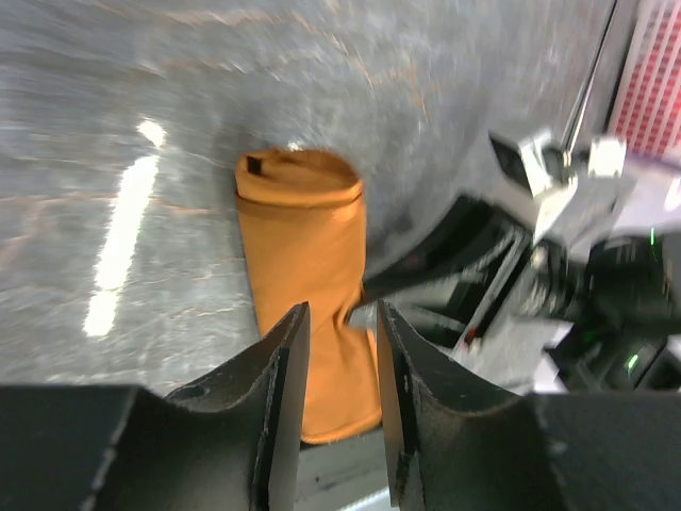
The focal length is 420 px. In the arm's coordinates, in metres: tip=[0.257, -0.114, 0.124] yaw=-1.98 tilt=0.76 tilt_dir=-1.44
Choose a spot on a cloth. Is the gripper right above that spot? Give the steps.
Cloth: at (301, 207)
Spot straight below the gripper: (206, 209)
Gap right in the picture ≈ 0.038 m
Gap up in the picture ≈ 0.003 m
Picture right, in the arm's axes = (cos(yaw), sin(yaw)) = (cos(-1.98), sin(-1.98)) = (-0.398, -0.917)
Picture up, in the arm's axes = (-sin(yaw), cos(yaw)) = (0.917, -0.398)
Move = gap right × picture right + gap up × picture up = 0.038 × (-0.398, -0.917) + 0.003 × (0.917, -0.398) = (-0.012, -0.036) m
Target = tip + move = (0.257, -0.114) + (-0.012, -0.036) = (0.245, -0.150) m
Distance to move = √((-0.012)² + (-0.036)²) = 0.038 m
Lined up (within 0.02 m)? 0.038 ≥ 0.02, so no
